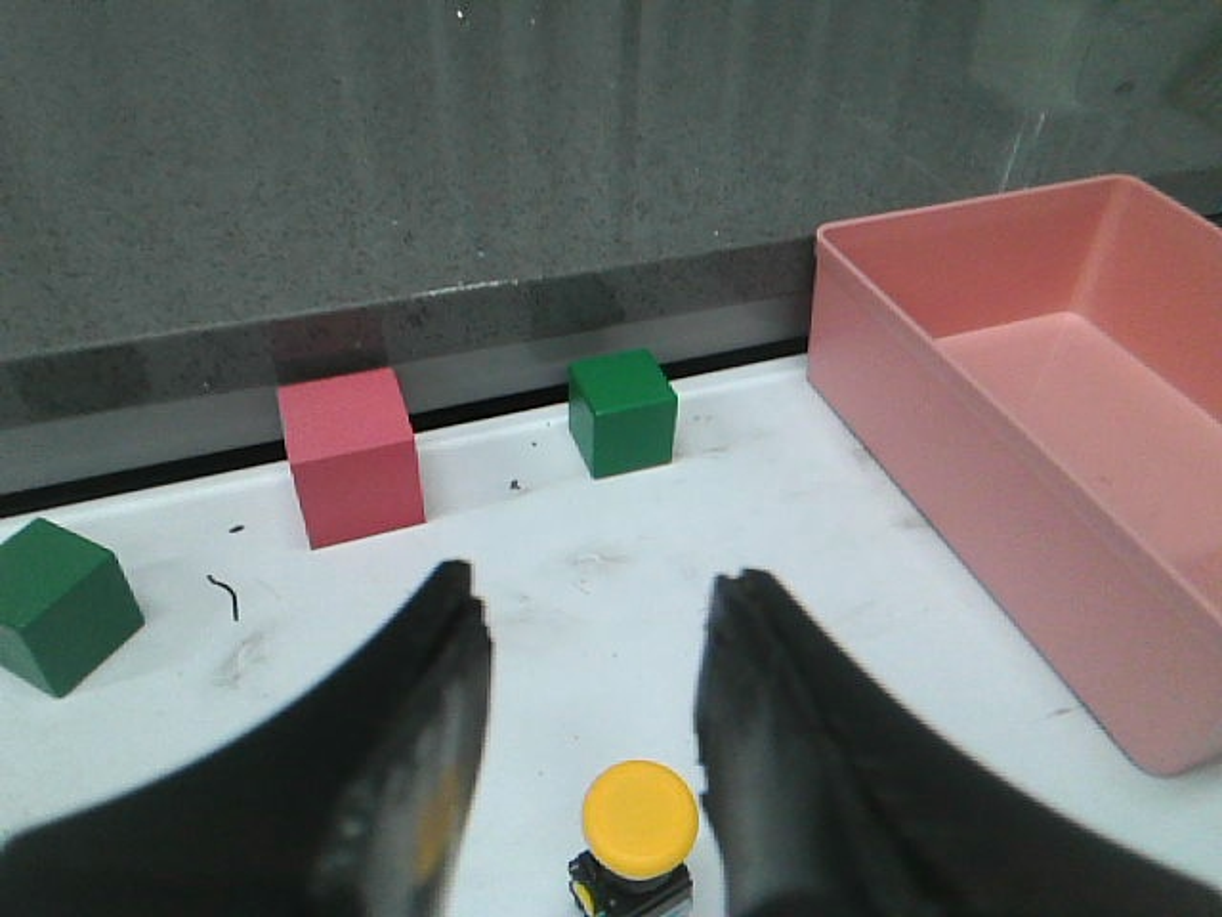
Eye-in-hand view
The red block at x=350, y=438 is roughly 5.8 centimetres across.
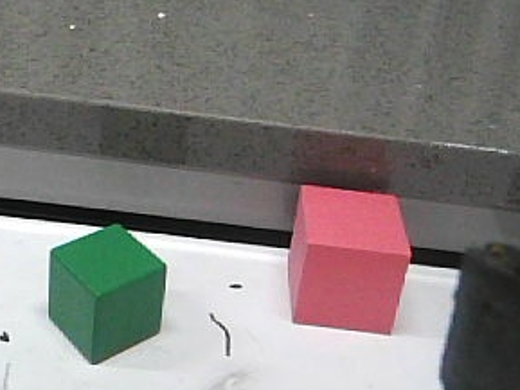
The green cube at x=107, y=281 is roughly 7.5 centimetres across.
